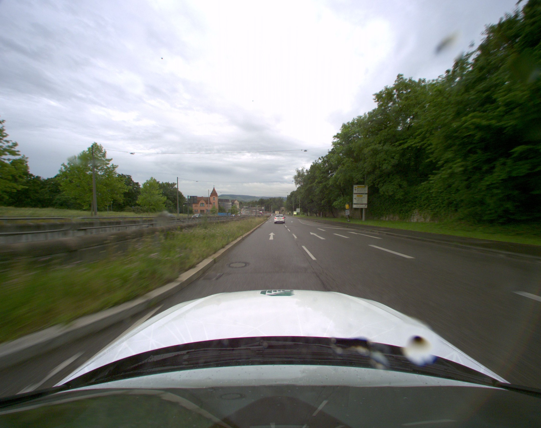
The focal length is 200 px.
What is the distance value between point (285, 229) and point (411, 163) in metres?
25.8

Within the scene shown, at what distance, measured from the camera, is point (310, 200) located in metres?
58.3

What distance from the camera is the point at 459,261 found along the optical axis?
603 centimetres

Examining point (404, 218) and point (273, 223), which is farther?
point (273, 223)

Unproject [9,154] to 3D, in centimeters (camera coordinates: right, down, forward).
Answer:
(-3084, -667, 2355)

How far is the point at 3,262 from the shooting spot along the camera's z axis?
306 cm

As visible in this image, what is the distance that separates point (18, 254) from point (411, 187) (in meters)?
28.0

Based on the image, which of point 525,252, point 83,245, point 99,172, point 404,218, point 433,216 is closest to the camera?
point 83,245

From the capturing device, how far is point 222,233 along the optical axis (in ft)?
34.3

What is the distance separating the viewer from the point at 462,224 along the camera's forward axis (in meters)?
14.6

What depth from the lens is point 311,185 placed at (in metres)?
57.2

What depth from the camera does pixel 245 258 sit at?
22.6ft

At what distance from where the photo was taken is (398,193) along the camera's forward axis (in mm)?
22011

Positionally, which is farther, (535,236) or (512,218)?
(512,218)

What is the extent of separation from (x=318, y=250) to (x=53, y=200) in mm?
77497

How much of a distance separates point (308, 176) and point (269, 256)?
55990 mm

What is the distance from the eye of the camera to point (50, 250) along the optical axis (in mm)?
3733

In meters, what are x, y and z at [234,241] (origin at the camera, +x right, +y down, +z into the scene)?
(-2.00, 1.41, 10.07)

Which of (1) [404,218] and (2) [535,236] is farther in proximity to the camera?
(1) [404,218]

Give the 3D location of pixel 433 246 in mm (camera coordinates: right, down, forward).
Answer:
(6988, 1467, 8862)

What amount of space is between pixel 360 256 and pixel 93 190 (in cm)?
4648

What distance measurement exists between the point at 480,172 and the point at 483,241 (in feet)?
21.5

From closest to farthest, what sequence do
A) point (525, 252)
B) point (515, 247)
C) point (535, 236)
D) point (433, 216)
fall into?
1. point (525, 252)
2. point (515, 247)
3. point (535, 236)
4. point (433, 216)
